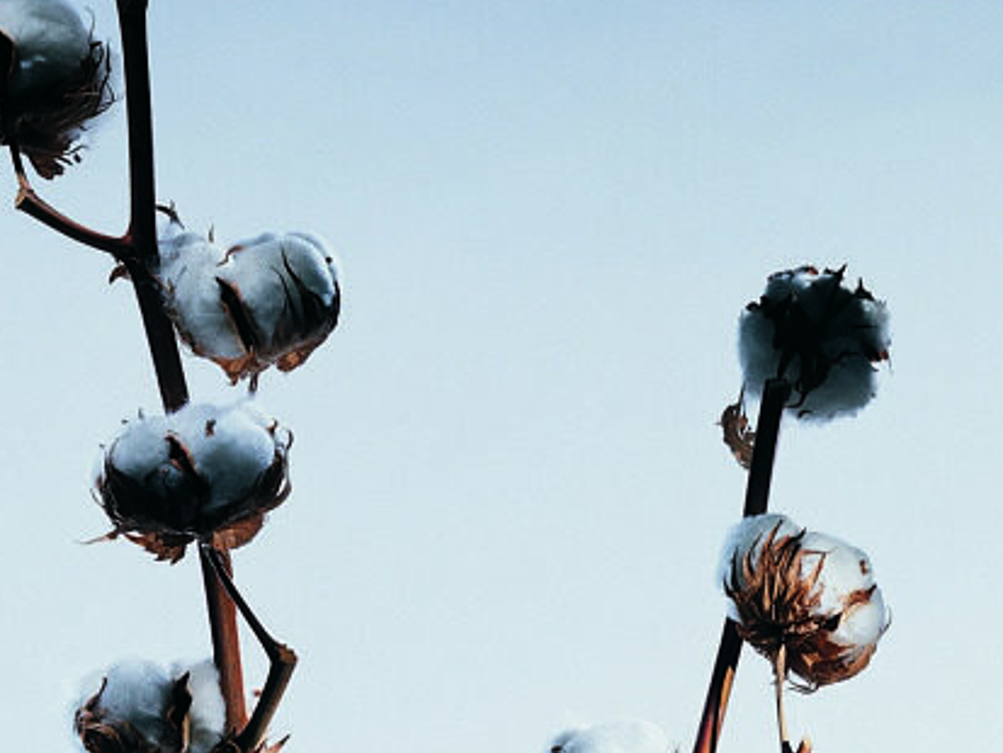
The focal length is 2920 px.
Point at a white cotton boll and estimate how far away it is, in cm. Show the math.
Location: (251, 299)
Edge pixels: (161, 285), (336, 312)
Size in pixels = √((336 − 161)² + (312 − 285)²) = 177 px
Physical size ≈ 5.3 cm
Depth = focal length × physical size / size in pixels = 2920 × 5.3 / 177 = 87.4 cm
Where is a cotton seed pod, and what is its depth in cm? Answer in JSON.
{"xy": [10, 76], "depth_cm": 87.6}
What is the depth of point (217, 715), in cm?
88.4
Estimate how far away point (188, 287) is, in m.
0.880
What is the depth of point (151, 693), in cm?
87.3
